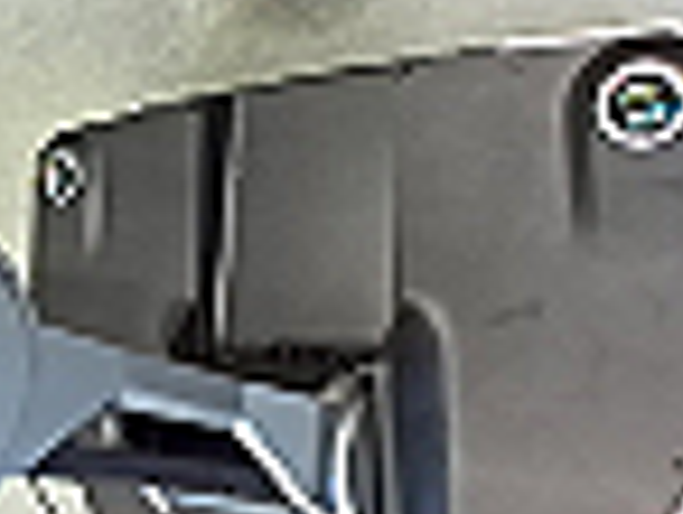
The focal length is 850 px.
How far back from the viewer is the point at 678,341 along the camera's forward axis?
572mm

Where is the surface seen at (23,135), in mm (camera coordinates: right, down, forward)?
(-490, -187, 1240)

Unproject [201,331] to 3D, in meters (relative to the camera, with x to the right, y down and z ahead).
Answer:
(-0.126, 0.067, 0.753)

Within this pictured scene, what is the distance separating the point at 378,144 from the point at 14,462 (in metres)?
0.45

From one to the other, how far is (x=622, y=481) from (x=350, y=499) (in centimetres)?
16.9

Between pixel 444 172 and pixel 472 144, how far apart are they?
28 millimetres

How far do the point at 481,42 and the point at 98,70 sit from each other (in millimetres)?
548

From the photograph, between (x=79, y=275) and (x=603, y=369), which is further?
(x=79, y=275)

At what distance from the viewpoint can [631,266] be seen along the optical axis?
0.58 metres

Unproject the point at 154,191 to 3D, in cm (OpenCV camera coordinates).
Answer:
(-17.6, -6.1, 78.1)

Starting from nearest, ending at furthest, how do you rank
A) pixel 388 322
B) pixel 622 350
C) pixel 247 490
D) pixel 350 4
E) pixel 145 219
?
pixel 247 490 < pixel 622 350 < pixel 388 322 < pixel 145 219 < pixel 350 4

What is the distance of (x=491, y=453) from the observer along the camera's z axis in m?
0.61

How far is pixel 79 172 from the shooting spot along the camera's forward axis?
81.5 centimetres

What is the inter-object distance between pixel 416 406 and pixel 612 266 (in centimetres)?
16.3

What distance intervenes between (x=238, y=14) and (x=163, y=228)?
37.9 centimetres

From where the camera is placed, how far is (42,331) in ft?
1.19

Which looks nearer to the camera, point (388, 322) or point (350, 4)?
point (388, 322)

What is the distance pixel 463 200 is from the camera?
25.00 inches

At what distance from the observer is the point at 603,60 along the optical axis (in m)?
0.59

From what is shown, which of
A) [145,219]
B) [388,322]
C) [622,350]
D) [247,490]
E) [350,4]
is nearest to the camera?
[247,490]

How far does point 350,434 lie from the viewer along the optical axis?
1.942ft

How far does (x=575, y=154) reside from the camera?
23.69 inches

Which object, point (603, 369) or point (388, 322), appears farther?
point (388, 322)
